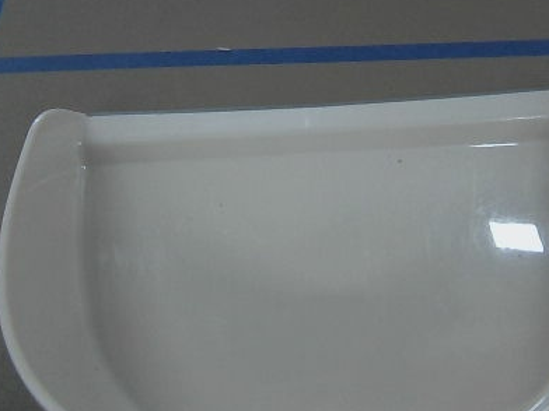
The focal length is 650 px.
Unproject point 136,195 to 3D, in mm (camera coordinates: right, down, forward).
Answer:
(-57, -5, 277)

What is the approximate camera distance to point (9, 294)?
0.25 m

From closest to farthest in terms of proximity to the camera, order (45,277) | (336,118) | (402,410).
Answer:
(402,410) < (45,277) < (336,118)

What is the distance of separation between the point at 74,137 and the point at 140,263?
0.07 metres

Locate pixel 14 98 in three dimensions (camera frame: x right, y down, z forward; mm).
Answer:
(-121, -50, 312)

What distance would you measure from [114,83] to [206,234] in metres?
0.10

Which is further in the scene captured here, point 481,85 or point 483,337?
point 481,85

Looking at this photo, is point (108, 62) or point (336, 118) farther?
point (108, 62)

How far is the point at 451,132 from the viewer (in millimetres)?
277

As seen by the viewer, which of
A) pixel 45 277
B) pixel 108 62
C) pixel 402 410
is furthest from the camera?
pixel 108 62

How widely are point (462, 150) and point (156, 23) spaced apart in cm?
16.5

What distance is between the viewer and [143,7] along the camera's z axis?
334mm

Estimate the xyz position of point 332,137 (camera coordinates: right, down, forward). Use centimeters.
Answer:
(2.5, -3.0, 28.2)

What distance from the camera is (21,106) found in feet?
1.01

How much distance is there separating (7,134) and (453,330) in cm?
21.1

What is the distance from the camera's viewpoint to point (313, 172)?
0.28 meters

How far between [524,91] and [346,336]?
0.14 metres

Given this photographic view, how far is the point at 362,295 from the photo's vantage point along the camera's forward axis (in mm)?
246

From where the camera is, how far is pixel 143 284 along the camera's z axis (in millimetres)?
257

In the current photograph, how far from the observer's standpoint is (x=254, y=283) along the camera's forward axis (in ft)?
0.83

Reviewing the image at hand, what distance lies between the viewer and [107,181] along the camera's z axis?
281 mm

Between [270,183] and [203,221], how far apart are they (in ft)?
0.10

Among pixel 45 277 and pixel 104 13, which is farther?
pixel 104 13
